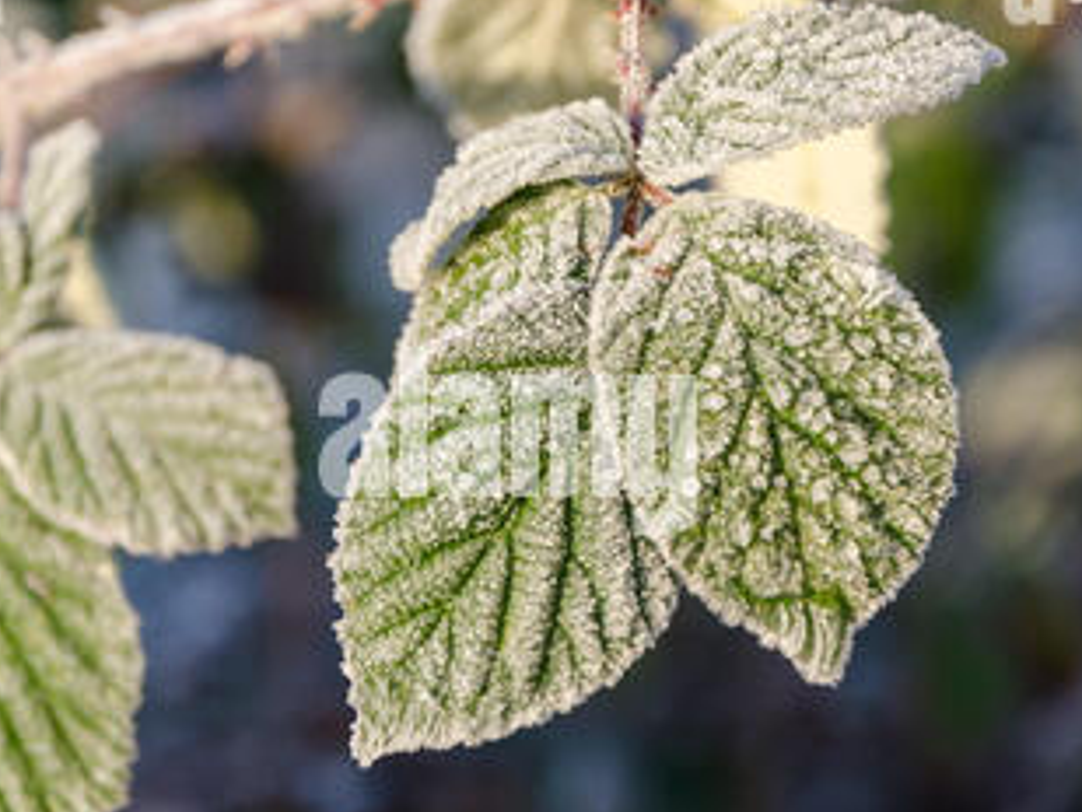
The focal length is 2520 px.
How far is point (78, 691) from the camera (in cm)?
32.1
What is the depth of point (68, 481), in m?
0.323
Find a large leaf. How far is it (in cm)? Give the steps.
Location: (782, 418)
Opposite edges: (709, 197), (842, 670)
Apparent size = √((842 - 709)² + (670 - 197)²) = 491 px
True size ≈ 5.2 cm
Depth = focal length · true size / apparent size = 2520 · 5.2 / 491 = 26.7 cm
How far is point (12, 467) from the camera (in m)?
0.324
